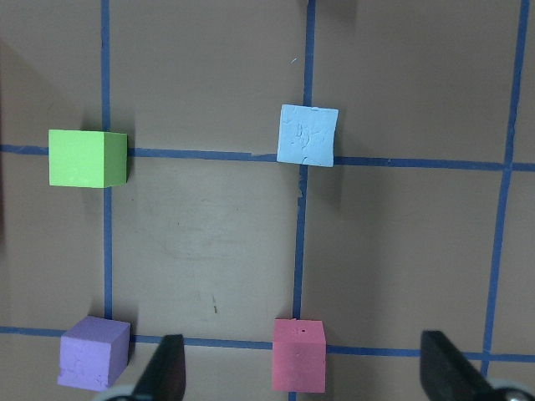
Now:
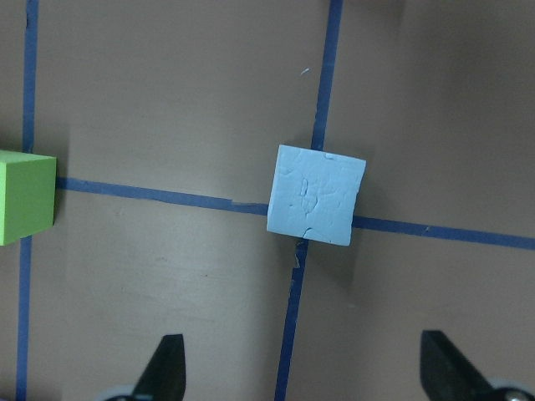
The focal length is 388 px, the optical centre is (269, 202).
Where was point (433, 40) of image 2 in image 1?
[378, 30]
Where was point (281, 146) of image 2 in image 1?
[282, 105]
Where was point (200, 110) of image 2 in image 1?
[224, 92]
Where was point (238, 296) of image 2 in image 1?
[261, 222]
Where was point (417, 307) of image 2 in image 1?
[388, 218]
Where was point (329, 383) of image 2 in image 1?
[332, 280]
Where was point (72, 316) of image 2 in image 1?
[143, 248]
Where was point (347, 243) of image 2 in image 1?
[331, 165]
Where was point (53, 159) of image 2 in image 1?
[125, 135]
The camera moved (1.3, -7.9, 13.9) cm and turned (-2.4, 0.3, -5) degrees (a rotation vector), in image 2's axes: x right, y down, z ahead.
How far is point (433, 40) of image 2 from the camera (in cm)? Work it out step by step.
Match in image 1: (378, 30)
Lens distortion: small
With the camera's turn undone = (378, 30) rotated by (2.4, -0.3, 5) degrees = (393, 21)
Shift in x = 393 - 433 = -40 px
Pixels from centre = 393 - 269 = 124 px
Depth = (focal length * move right - pixels from centre * move ahead) / shift = (388 * 1.3 - 124 * 13.9) / (-40) = (504.4 - 1723.6) / (-40) = -1219.2 / (-40) = 30.5 cm
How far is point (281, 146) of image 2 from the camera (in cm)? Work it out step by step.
Match in image 1: (282, 105)
Lens distortion: small
With the camera's turn undone = (282, 105) rotated by (2.4, -0.3, 5) degrees = (289, 89)
Shift in y = 89 - 146 = -57 px
Pixels from centre = 89 - 202 = -113 px
Depth = (focal length * move down - pixels from centre * move ahead) / shift = (388 * (-7.9) - (-113) * 13.9) / (-57) = (-3065.2 - (-1570.7)) / (-57) = -1494.5 / (-57) = 26.2 cm
